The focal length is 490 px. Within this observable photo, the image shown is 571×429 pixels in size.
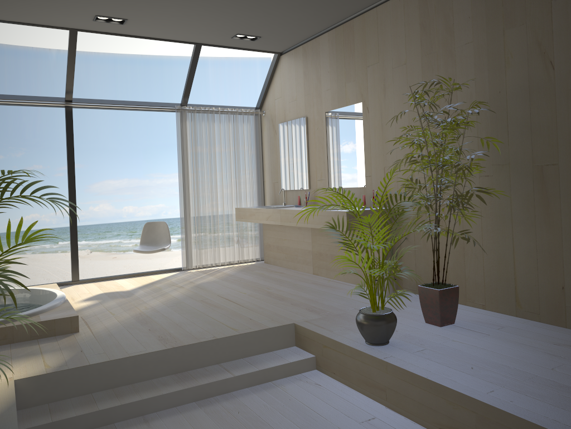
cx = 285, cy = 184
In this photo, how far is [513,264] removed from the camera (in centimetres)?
360

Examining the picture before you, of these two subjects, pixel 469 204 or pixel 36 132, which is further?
pixel 36 132

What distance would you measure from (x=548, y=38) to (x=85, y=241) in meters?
14.7

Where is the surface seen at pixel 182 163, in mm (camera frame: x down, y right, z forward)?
(-263, -1307, 6238)

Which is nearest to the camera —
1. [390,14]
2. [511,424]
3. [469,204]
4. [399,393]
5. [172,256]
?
[511,424]

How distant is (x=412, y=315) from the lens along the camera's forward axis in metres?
3.76

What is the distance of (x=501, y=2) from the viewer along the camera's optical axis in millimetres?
3615

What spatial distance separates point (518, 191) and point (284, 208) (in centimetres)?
278

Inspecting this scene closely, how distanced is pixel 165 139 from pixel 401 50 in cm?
1275

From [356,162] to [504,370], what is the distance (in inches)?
112

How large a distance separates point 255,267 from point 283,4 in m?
3.27

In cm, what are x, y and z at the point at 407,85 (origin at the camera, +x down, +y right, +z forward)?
(-89, 110, 446)

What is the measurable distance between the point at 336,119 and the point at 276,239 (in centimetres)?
185

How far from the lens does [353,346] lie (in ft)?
10.1

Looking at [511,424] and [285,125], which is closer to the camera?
[511,424]

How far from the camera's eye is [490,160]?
3737 millimetres

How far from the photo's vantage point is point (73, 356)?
3.12m

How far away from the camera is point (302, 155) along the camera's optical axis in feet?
19.7

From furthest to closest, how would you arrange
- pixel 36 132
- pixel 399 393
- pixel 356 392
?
1. pixel 36 132
2. pixel 356 392
3. pixel 399 393

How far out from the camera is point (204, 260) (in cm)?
639

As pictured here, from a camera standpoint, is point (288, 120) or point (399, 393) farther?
point (288, 120)

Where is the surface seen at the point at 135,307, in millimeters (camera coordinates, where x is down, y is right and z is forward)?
(1093, -1337, 4408)

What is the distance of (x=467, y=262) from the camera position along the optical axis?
3.95 metres
